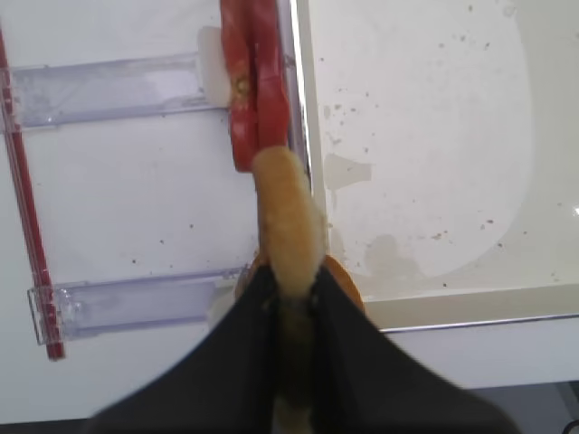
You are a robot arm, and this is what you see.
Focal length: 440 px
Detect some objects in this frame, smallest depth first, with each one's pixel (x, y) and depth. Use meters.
- clear plastic strip: [45, 96], 0.277 m
- white plastic tray: [447, 179], 0.280 m
- red stick: [21, 175], 0.286 m
- clear plastic strip: [83, 310], 0.301 m

